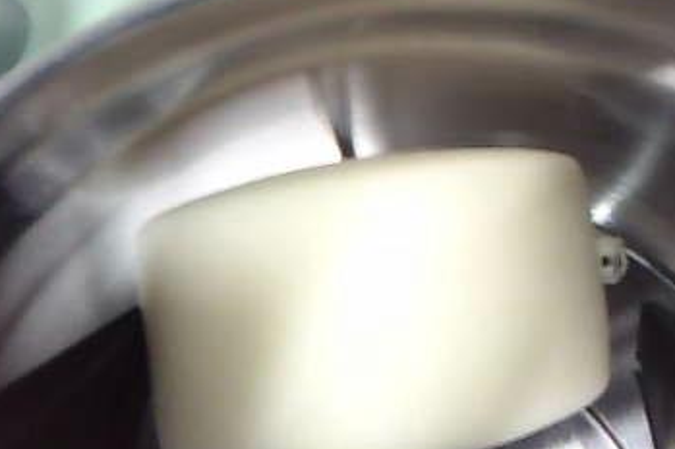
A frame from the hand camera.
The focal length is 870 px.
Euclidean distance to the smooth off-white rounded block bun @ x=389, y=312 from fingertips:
2.8 centimetres.
